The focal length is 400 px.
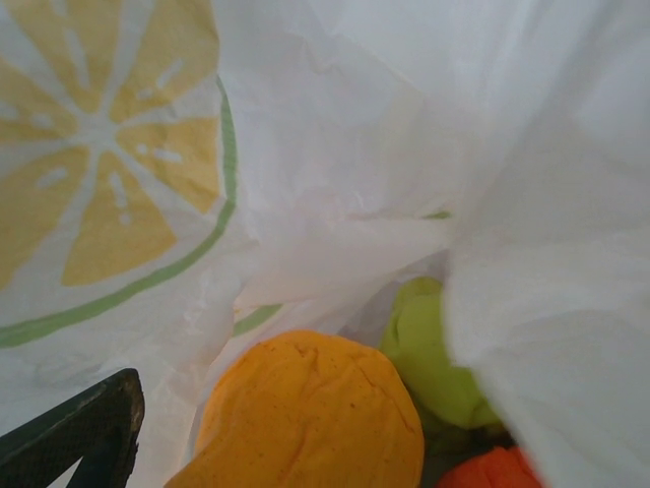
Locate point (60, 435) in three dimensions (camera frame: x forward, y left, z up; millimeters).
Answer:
(67, 46, -33)

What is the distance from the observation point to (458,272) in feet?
0.667

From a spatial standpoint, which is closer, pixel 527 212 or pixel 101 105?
pixel 527 212

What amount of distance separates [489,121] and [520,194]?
2.06 inches

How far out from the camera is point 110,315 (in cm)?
21.8

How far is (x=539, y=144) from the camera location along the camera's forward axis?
0.219m

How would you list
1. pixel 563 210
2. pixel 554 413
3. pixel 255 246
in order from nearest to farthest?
1. pixel 554 413
2. pixel 563 210
3. pixel 255 246

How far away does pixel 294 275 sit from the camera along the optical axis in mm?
239

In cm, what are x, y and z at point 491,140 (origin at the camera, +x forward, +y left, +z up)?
(23.5, -9.7, 6.2)

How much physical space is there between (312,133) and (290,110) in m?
0.025

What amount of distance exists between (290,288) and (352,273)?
3.8cm

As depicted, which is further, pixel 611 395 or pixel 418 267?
pixel 418 267

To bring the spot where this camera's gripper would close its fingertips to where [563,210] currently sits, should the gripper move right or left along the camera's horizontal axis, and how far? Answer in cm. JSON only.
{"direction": "right", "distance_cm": 12.0}

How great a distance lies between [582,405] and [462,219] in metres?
0.163

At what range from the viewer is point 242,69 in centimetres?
29.4

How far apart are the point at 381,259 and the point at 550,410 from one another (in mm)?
147

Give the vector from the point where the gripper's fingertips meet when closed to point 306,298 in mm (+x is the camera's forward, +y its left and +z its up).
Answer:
(138, 15, 3)

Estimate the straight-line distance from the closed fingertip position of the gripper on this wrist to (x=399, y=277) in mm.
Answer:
136

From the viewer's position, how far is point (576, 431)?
0.078m

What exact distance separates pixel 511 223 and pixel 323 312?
11.5cm

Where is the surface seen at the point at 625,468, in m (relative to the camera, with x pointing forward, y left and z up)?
(0.065, -0.049, -0.037)

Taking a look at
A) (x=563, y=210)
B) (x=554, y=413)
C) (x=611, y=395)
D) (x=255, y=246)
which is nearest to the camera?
(x=554, y=413)

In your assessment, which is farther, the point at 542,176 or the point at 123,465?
the point at 542,176

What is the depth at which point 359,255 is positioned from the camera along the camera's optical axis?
9.20 inches

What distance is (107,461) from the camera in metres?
0.082

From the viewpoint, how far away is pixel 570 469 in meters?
0.080

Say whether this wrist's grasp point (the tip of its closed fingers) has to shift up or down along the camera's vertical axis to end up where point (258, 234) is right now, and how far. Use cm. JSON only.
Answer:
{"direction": "up", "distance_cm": 4.1}
